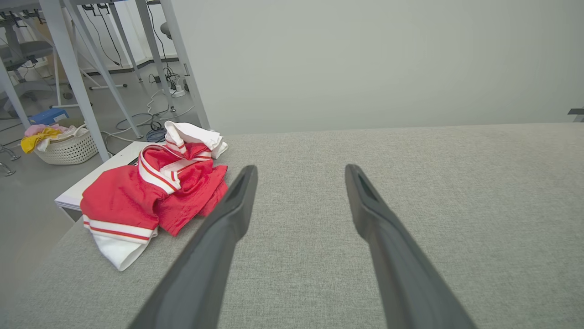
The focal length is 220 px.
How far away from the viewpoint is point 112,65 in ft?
7.269

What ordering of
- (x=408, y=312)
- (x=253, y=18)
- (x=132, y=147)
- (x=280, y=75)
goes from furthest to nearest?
(x=132, y=147), (x=280, y=75), (x=253, y=18), (x=408, y=312)

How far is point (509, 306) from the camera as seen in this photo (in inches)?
7.20

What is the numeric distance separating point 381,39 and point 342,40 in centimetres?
9.5

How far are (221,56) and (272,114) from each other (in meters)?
0.212

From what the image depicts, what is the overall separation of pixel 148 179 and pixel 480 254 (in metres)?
0.384

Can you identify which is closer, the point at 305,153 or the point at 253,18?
the point at 305,153

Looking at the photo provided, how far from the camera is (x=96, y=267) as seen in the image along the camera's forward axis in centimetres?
24.6

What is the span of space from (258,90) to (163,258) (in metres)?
0.513

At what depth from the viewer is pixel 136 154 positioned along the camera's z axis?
0.786 m

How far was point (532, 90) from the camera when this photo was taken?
1.962 feet

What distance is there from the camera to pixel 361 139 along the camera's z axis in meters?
0.415

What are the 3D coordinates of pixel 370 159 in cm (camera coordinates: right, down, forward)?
(12.6, 0.3, 35.7)

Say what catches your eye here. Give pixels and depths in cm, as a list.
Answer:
- garment [150,192]: 25.8 cm
- laundry basket [64,144]: 98.1 cm

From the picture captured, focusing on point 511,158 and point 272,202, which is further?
point 511,158

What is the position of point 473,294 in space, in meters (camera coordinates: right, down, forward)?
(0.165, 0.125, 0.193)

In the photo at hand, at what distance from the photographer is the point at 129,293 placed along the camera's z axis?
0.716ft

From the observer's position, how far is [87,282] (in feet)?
0.764
